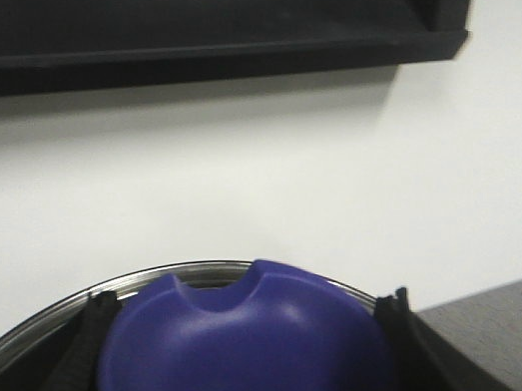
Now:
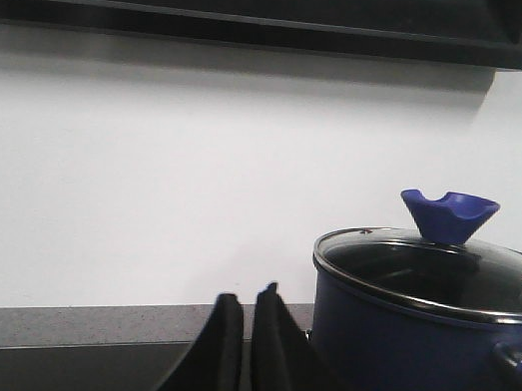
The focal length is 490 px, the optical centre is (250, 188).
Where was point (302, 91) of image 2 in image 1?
[147, 127]
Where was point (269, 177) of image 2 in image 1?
[122, 251]
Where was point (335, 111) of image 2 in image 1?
[201, 145]
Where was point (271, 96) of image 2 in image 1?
[101, 143]
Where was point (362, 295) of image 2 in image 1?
out of view
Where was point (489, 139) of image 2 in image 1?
[400, 140]
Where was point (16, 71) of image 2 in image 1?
out of view
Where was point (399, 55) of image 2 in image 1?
[275, 73]
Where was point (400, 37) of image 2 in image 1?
[273, 49]
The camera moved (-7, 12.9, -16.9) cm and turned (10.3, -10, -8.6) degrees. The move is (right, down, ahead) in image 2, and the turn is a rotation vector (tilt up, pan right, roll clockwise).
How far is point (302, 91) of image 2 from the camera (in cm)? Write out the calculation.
Match in image 1: (147, 127)
Lens distortion: small
Corrected for the turn = (147, 127) rotated by (-10.3, 10, 8.6) degrees = (238, 208)
Parallax in y = 208 - 91 = 117 px
Pixels from centre = 208 - 188 = 20 px
Depth = (focal length * move down - pixels from centre * move ahead) / parallax = (490 * 12.9 - 20 * (-16.9)) / 117 = (6321 - (-338)) / 117 = 6659 / 117 = 56.9 cm
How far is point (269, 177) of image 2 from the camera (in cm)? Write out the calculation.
Match in image 1: (122, 251)
Lens distortion: small
Corrected for the turn = (122, 251) rotated by (-10.3, 10, 8.6) degrees = (193, 326)
Parallax in y = 326 - 177 = 149 px
Pixels from centre = 326 - 188 = 138 px
Depth = (focal length * move down - pixels from centre * move ahead) / parallax = (490 * 12.9 - 138 * (-16.9)) / 149 = (6321 - (-2332.2)) / 149 = 8653.2 / 149 = 58.1 cm
